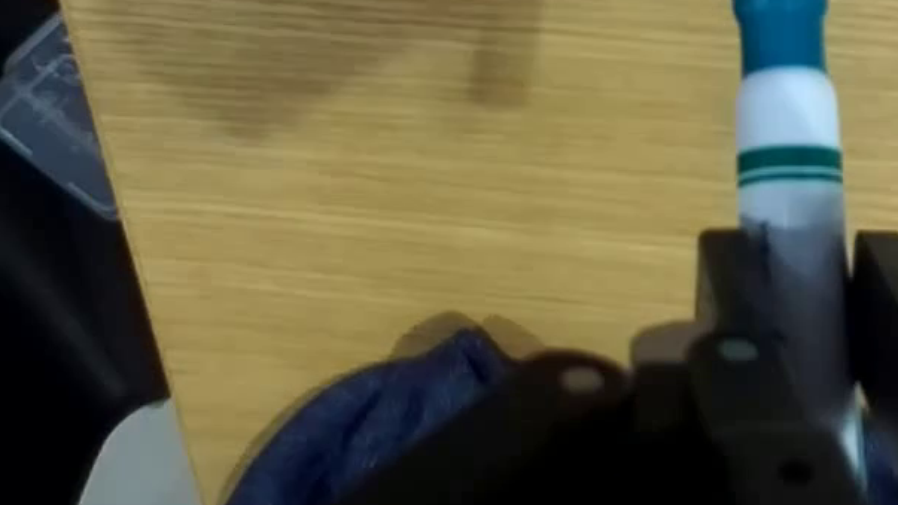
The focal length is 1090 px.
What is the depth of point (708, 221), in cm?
45.1
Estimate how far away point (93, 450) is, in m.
0.894
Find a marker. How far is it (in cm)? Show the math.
Pixel: (788, 142)
Edge pixels: (738, 176), (840, 169)
Apparent size = √((840 - 738)² + (176 - 169)²) = 102 px
Real size ≈ 1.6 cm
Depth = focal length · real size / apparent size = 1090 · 1.6 / 102 = 17.1 cm
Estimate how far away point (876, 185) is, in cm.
43.2
